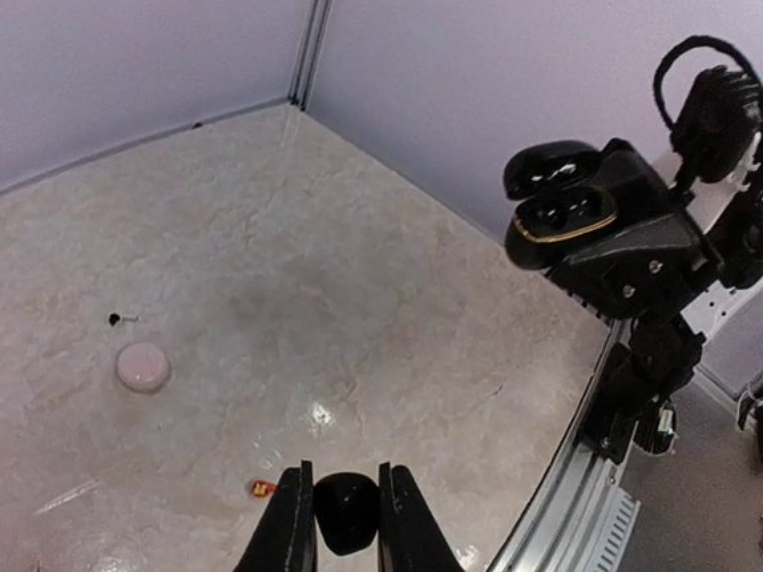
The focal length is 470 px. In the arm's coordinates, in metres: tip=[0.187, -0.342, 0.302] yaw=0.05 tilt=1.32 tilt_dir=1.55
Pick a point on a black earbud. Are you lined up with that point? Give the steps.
Black earbud: pixel (346, 516)
Spot straight below the gripper: below the image
Offset right in the image ≈ -0.001 m
Offset up in the image ≈ -0.009 m, ignoring height (the point only appears above the landing spot because of the viewpoint)
Image right, in the arm's axes = (cos(yaw), sin(yaw)) = (cos(0.05), sin(0.05)) = (0.999, 0.050)
Image up, in the arm's axes = (-sin(yaw), cos(yaw)) = (-0.050, 0.999)
Move = offset right × image right + offset up × image up = -0.001 × (0.999, 0.050) + (-0.009) × (-0.050, 0.999) = (-0.001, -0.009) m
New position = tip + move = (0.187, -0.342) + (-0.001, -0.009) = (0.186, -0.351) m
Distance to move = √((-0.001)² + (-0.009)²) = 0.009 m
Lined up (within 0.02 m)? 0.009 < 0.02, so yes
